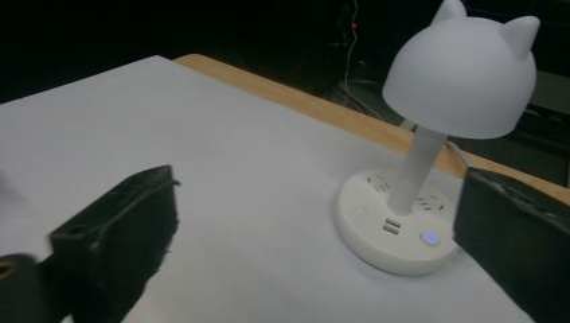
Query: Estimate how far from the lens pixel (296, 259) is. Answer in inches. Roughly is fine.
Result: 11 in.
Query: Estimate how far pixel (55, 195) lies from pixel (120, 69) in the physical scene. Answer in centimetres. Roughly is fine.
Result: 33 cm.
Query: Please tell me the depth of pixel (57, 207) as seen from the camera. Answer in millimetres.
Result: 296 mm.
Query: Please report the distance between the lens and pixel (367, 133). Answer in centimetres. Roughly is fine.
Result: 46 cm.
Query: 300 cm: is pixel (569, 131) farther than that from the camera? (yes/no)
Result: No.
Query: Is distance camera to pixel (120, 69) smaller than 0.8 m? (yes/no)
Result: Yes.
